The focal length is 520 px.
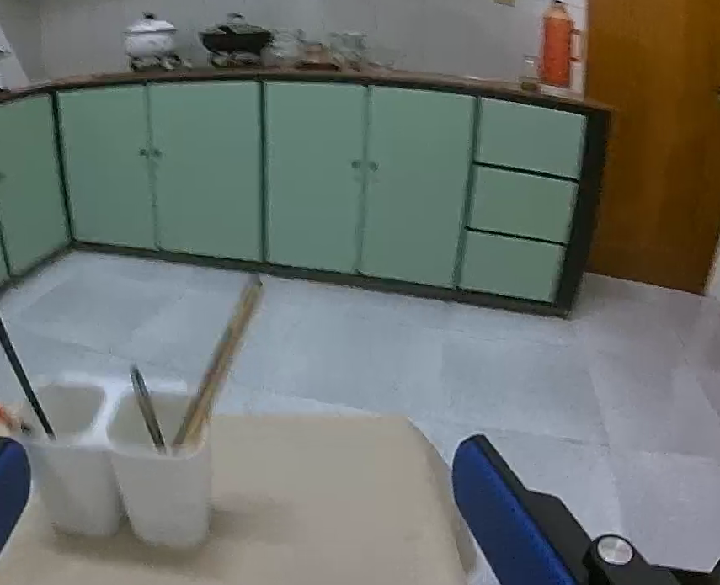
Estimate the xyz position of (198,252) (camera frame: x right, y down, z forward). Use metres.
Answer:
(-0.649, -0.166, 2.018)

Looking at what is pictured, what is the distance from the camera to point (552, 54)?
64.52 inches

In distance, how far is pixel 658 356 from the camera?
1.69 metres

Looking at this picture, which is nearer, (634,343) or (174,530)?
(174,530)

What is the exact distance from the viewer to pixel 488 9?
1.91 meters

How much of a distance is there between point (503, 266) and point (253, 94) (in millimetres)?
1066

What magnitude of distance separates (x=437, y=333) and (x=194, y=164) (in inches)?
42.66

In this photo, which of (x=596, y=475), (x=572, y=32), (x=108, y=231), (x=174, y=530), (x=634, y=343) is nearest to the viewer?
(x=174, y=530)

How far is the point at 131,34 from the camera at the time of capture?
182.1 centimetres

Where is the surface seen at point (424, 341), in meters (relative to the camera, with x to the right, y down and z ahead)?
(0.212, 0.155, 1.666)

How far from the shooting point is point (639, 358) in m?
1.67

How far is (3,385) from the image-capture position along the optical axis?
1.22m

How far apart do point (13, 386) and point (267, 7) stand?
1.85 meters

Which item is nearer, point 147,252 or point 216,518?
point 216,518

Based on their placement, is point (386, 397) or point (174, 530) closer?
point (174, 530)

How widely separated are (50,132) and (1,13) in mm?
881

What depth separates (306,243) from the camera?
1.92m

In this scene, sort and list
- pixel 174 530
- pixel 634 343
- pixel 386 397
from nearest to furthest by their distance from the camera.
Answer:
pixel 174 530, pixel 386 397, pixel 634 343

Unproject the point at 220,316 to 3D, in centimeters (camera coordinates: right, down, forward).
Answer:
(-46.7, 8.2, 169.4)

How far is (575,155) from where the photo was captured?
1.61 metres

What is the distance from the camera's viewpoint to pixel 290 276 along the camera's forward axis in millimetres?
1996

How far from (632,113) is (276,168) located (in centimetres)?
158.1

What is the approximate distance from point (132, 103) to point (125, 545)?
1831mm
